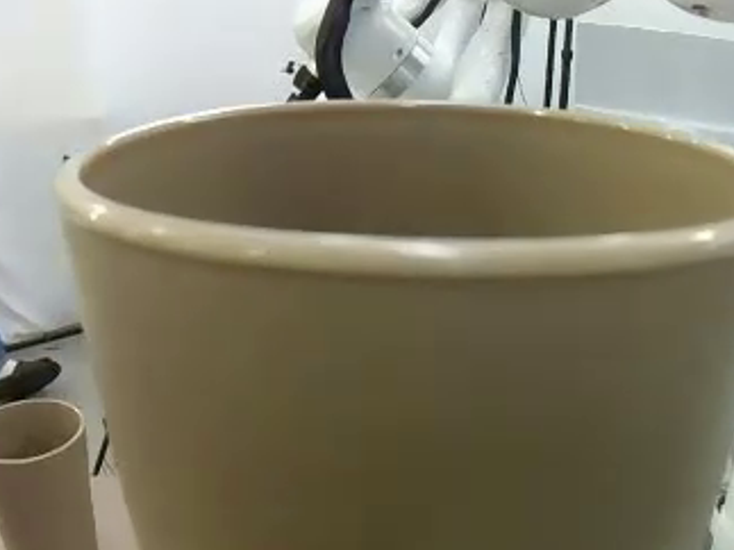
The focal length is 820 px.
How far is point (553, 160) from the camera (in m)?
0.112
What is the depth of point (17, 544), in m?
0.520
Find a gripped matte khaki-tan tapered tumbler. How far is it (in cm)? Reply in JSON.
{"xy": [421, 353], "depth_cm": 5.7}
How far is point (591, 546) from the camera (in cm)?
7.0
